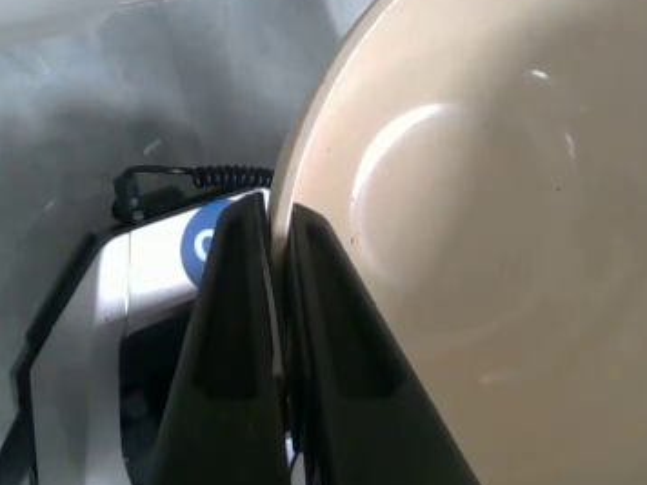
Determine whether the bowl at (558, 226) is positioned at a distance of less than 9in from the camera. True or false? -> true
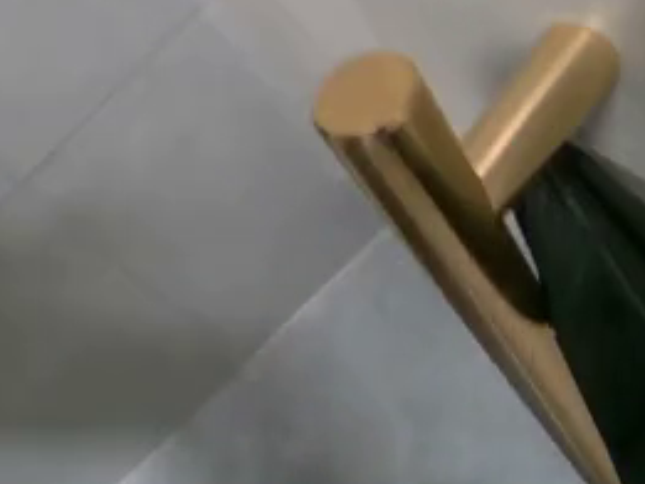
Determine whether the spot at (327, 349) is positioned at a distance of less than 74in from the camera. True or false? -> true
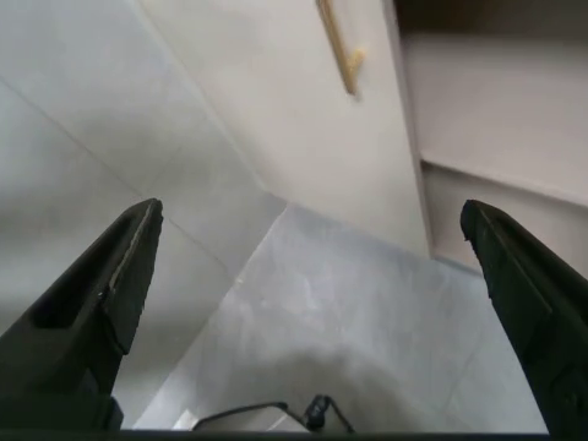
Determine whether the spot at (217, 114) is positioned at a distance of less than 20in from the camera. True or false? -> false
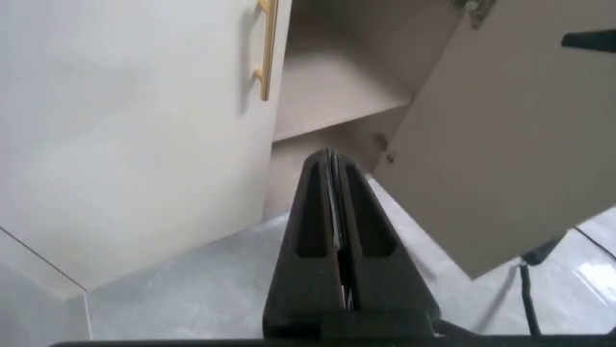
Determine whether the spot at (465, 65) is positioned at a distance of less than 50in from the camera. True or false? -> true
